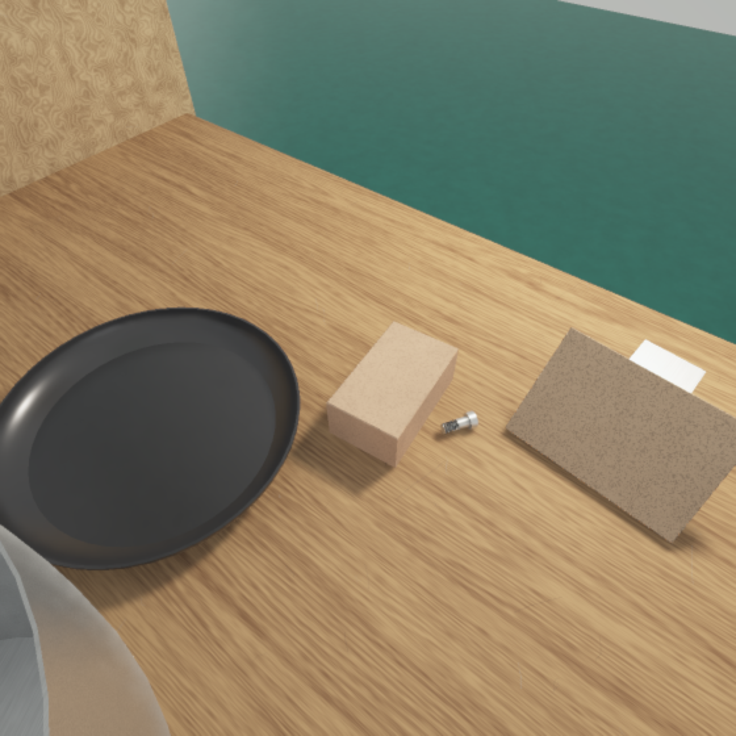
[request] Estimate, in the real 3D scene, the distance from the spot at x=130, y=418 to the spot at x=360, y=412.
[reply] 0.17 m
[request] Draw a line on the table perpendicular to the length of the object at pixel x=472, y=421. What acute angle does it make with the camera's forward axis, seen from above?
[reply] 20 deg
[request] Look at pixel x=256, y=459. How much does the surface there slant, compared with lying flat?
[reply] 1 deg
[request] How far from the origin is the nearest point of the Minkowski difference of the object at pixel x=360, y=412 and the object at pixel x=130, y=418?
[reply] 0.02 m
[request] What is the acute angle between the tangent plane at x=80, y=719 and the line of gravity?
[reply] 0 deg
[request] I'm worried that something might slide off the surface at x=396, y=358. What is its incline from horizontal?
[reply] 0 deg
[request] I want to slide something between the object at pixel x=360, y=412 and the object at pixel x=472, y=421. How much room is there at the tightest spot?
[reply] 0.01 m
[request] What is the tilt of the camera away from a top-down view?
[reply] 40 deg
